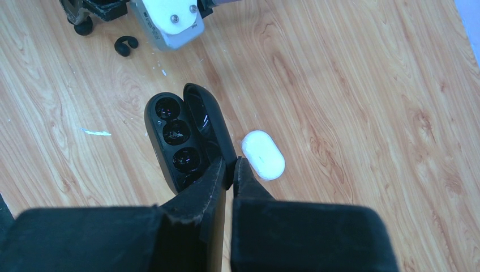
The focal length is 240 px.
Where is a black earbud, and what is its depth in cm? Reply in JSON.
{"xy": [122, 49], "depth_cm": 28.2}
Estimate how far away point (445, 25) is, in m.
0.41
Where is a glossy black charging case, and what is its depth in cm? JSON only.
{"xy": [187, 131], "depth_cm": 14.2}
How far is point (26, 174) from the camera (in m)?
0.26
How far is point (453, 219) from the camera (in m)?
0.40
